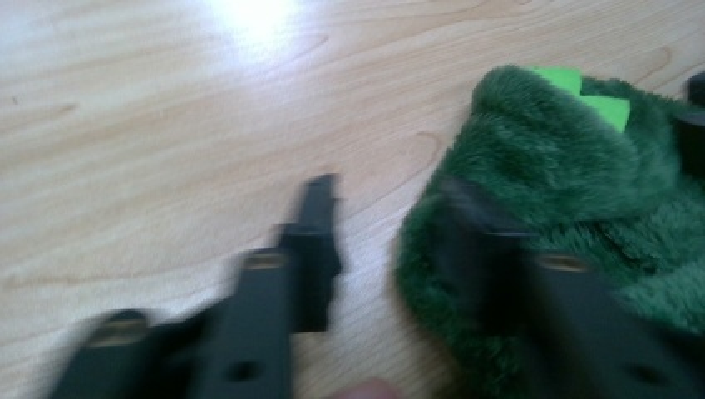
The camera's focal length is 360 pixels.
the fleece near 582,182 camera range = 9.1 cm
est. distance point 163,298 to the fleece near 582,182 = 11.7 cm
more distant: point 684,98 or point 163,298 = point 684,98
